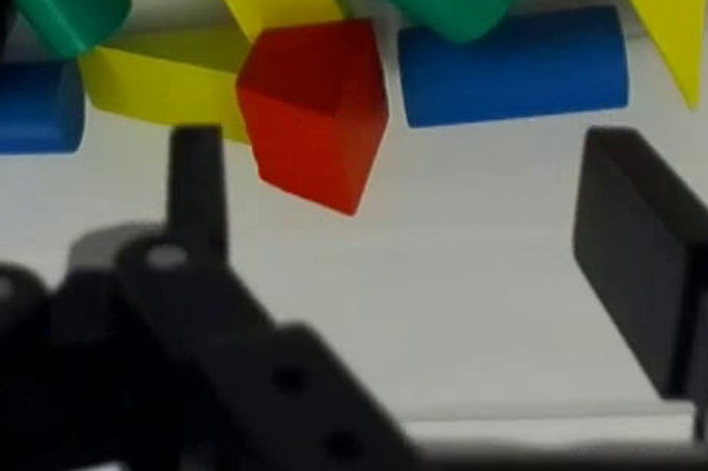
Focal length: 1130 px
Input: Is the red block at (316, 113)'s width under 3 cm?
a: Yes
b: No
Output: b
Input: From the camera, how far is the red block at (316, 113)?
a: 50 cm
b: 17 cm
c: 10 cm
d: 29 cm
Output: d
